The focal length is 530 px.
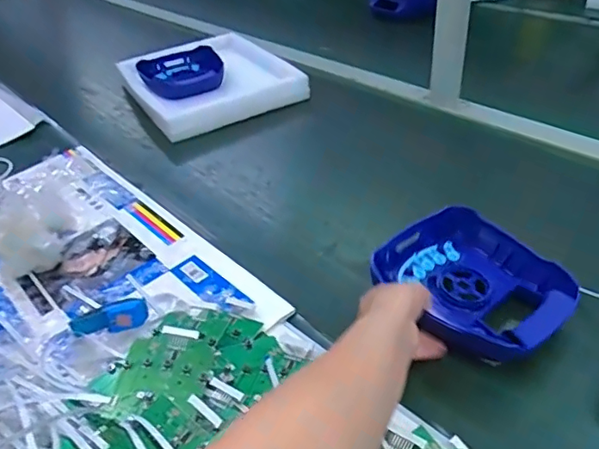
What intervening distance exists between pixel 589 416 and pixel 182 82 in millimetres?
929

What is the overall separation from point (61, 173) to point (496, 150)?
70.9cm

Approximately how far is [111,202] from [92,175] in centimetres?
9.8

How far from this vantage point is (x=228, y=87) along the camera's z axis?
106.3 cm

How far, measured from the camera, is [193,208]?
76.1 cm

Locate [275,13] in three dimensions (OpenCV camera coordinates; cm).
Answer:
(-9.2, -81.0, 204.7)

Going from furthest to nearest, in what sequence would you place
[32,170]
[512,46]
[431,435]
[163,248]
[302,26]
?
[302,26]
[512,46]
[32,170]
[163,248]
[431,435]

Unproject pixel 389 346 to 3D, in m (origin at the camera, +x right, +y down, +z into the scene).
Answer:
(0.065, 0.088, 0.387)

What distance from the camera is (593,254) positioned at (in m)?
0.78

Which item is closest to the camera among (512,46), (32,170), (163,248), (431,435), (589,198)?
(431,435)

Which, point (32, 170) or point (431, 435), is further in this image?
point (32, 170)

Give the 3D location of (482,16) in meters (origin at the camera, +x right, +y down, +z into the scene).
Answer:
(0.483, -0.550, 1.429)

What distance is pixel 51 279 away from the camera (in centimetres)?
66.1

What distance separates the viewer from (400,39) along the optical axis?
160.1 centimetres

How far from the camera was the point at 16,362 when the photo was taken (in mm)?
532

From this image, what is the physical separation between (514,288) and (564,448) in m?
0.17

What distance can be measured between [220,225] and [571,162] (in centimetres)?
52.9

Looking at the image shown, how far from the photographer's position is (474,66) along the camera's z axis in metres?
1.42

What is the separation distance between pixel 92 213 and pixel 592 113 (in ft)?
3.44

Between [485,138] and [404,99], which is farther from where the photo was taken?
[404,99]

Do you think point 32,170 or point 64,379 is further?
point 32,170

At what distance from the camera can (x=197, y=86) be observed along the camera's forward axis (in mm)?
1084

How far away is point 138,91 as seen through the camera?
1110 mm
